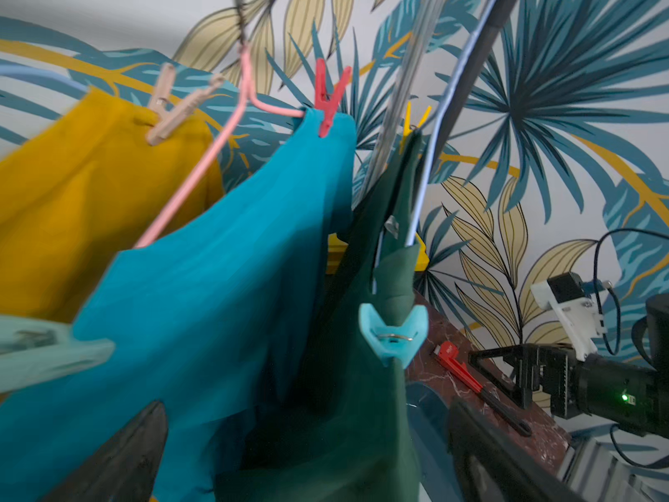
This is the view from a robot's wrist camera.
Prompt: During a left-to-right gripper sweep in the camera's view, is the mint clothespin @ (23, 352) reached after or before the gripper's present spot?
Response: before

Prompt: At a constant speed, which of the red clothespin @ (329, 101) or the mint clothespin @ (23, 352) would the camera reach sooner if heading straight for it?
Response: the mint clothespin

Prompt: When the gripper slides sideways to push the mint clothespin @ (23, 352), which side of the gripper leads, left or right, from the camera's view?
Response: left

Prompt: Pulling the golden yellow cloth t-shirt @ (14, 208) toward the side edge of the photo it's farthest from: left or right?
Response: right

